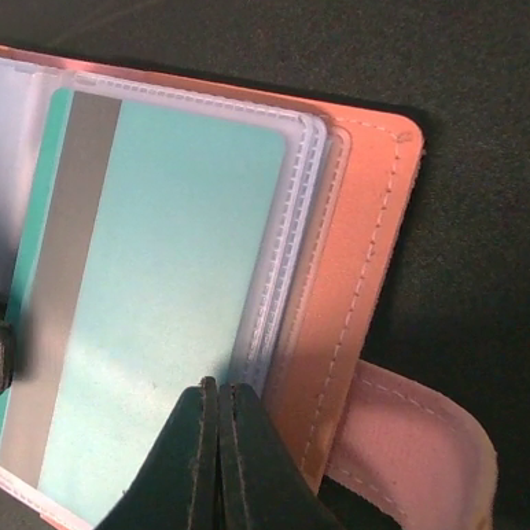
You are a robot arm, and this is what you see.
Longest side of the thin teal plastic credit card — how long? Reply in plain English.
Around 8.7 centimeters, longest side.
Could you estimate how far the thin teal plastic credit card is from the camera? Reply in plain English.
Looks like 10.5 centimeters.
